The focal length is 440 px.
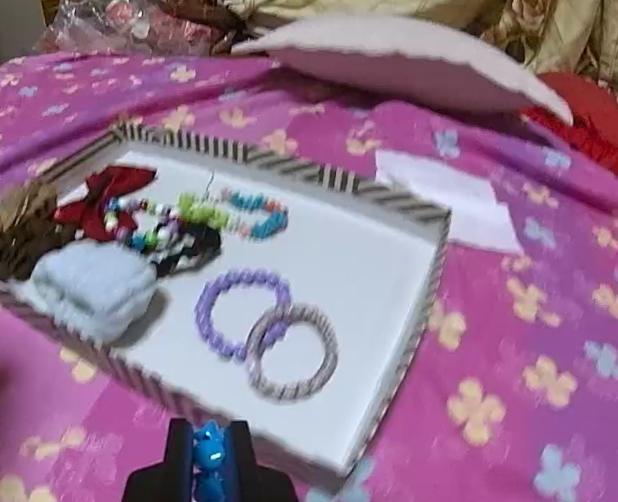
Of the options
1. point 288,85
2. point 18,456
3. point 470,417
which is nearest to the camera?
point 18,456

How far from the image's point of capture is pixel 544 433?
0.747ft

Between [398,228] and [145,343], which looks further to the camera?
[398,228]

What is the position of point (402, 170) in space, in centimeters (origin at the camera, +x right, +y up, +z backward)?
(9.5, 8.1, -42.7)

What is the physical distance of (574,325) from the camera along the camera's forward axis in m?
0.30

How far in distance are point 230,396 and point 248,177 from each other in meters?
0.22

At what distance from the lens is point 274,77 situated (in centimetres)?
62.4

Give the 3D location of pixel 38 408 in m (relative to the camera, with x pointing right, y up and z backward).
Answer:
(-0.152, -0.088, -0.202)

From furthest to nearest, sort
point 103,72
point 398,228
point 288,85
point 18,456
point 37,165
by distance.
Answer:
point 103,72
point 288,85
point 37,165
point 398,228
point 18,456

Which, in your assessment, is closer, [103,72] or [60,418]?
[60,418]

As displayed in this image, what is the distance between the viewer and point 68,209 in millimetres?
326

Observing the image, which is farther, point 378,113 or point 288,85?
point 288,85

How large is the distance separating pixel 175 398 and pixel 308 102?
1.512ft

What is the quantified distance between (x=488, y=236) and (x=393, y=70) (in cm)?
25.3

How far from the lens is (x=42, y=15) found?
123.3cm

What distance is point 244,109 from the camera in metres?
0.52

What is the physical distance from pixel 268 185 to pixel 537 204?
29.5cm

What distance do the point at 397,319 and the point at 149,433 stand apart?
0.17 meters

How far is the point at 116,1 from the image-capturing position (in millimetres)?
871

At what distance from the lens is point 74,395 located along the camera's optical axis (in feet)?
0.70

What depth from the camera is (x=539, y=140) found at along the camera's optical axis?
553 millimetres

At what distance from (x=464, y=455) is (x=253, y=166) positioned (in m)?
0.28

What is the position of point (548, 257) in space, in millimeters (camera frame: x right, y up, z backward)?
(227, 4, -366)
